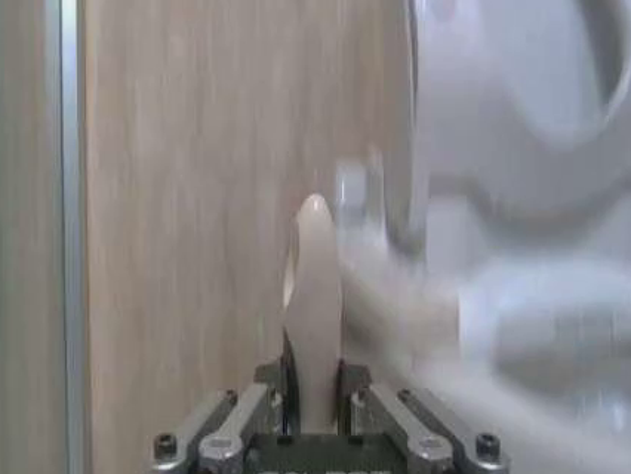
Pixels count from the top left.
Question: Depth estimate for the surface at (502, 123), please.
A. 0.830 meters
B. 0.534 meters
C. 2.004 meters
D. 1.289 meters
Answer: B. 0.534 meters

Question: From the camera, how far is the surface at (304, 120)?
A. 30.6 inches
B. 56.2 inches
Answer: A. 30.6 inches

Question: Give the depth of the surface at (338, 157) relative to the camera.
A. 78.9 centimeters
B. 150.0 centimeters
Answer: A. 78.9 centimeters

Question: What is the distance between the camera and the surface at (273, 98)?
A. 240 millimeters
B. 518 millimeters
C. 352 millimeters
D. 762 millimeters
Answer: D. 762 millimeters

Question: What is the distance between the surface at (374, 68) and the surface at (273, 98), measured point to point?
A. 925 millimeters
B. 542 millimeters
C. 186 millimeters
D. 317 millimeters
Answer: C. 186 millimeters

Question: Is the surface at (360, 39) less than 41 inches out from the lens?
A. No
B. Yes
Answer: B. Yes

